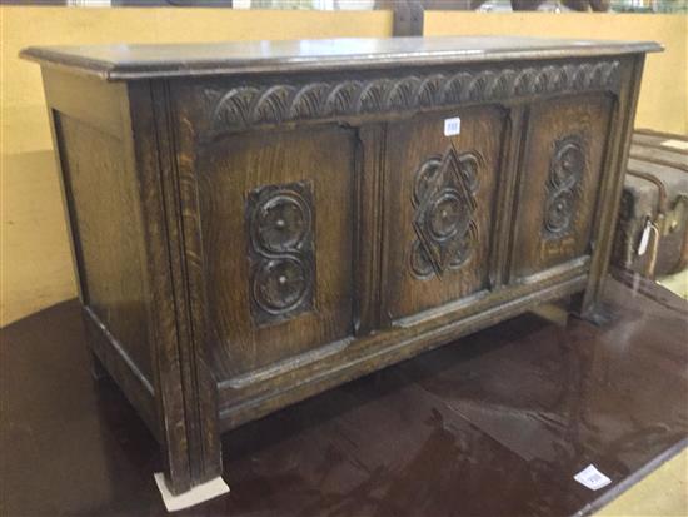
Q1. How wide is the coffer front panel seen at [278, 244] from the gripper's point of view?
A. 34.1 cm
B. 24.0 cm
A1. B.

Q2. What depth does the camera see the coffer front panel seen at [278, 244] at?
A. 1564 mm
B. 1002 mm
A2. A.

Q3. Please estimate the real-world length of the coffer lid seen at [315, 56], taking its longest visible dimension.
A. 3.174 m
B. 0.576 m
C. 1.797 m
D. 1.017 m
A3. D.

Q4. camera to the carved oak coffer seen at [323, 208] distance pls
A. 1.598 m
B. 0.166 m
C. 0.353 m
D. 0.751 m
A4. A.

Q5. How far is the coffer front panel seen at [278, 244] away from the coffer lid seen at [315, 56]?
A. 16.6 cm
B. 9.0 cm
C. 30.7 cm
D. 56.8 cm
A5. C.

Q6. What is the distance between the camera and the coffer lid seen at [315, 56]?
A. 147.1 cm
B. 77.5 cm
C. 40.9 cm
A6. A.

